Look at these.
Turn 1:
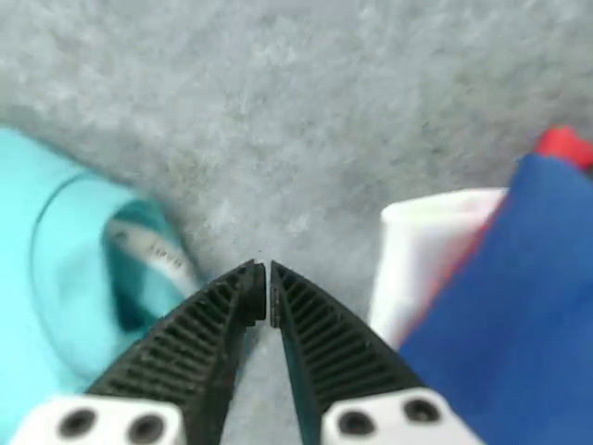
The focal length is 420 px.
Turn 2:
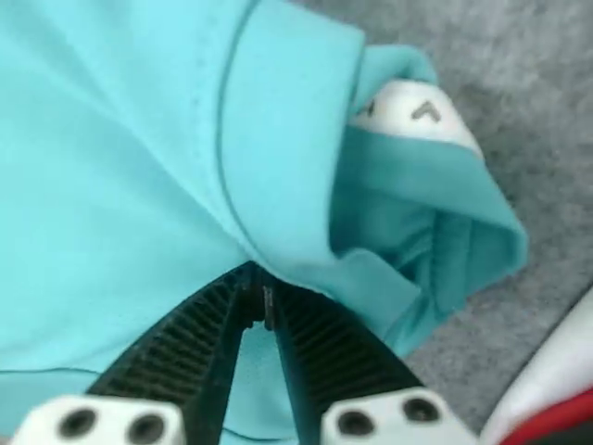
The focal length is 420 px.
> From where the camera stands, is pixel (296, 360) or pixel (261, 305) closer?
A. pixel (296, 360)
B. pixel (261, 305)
A
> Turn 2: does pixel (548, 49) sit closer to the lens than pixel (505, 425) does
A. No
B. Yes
B
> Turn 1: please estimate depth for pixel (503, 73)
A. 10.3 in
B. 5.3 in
B
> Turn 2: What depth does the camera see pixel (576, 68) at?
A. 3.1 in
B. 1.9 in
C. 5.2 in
A
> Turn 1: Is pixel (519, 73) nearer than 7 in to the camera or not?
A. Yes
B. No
A
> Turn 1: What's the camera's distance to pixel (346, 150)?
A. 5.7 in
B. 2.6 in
A
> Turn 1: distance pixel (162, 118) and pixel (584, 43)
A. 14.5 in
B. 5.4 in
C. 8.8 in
B
